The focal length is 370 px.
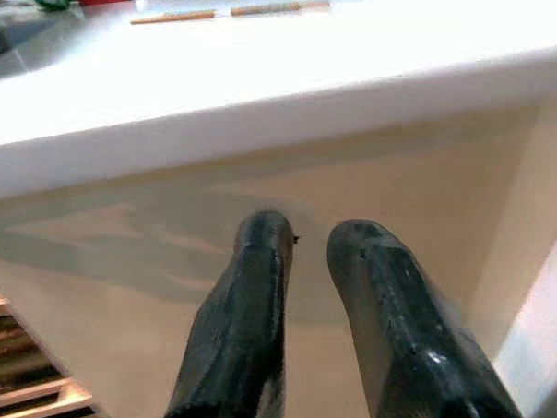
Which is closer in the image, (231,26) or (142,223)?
(142,223)

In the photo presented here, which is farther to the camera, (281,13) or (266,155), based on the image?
(281,13)

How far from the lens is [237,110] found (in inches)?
8.61

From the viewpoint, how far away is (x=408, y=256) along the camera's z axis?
0.07m

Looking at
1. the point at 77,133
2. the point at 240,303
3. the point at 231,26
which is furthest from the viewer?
the point at 231,26

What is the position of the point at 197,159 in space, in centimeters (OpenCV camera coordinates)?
(-5.0, -3.1, 23.4)

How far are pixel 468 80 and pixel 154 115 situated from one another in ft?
0.64

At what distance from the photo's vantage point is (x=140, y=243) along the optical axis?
0.898ft

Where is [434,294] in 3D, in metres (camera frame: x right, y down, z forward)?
(0.027, 0.015, 0.065)

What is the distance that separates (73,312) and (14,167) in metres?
0.14

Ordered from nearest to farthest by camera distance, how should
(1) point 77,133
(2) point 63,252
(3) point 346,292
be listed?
(3) point 346,292 → (1) point 77,133 → (2) point 63,252

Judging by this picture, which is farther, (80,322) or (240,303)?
(80,322)

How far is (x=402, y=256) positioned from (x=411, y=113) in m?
0.19

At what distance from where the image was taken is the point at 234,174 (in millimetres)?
249

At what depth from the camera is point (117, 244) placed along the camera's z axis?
271 mm

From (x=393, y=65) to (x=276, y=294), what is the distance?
0.713 feet

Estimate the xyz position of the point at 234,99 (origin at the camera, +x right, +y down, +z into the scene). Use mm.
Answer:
(-26, -64, 219)

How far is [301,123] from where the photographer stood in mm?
231

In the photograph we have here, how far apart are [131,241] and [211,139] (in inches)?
4.05

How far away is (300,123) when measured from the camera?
231 mm

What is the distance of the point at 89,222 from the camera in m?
0.26

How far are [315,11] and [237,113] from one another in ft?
0.94

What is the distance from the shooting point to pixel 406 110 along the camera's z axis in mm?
238
